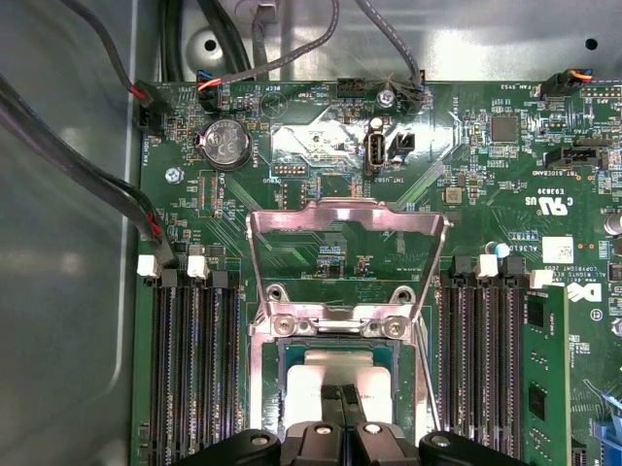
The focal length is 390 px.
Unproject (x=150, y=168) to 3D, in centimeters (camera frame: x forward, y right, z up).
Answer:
(17.3, -7.3, 3.1)

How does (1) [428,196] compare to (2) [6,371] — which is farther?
(1) [428,196]

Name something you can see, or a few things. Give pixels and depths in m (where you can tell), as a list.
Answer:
- pale cpu (335, 367): 0.157 m
- cpu cover (340, 213)

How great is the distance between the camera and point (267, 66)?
152mm

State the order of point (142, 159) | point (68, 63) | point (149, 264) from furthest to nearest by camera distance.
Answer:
point (142, 159) > point (149, 264) > point (68, 63)

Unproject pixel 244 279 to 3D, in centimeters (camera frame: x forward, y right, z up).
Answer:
(16.8, -2.9, -1.8)

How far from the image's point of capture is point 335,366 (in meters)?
0.158

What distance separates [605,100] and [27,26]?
22.0 centimetres

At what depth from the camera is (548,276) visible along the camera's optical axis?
0.145 m

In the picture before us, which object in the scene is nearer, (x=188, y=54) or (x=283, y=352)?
(x=283, y=352)

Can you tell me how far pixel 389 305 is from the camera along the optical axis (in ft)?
0.537

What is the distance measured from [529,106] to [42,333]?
20.7cm

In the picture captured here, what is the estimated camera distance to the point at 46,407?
0.398ft

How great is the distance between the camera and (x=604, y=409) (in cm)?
16.0

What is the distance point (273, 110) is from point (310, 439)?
133mm

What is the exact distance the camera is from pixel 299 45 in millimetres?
189

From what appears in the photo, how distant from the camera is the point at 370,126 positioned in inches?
6.43

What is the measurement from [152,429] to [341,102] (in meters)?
0.166
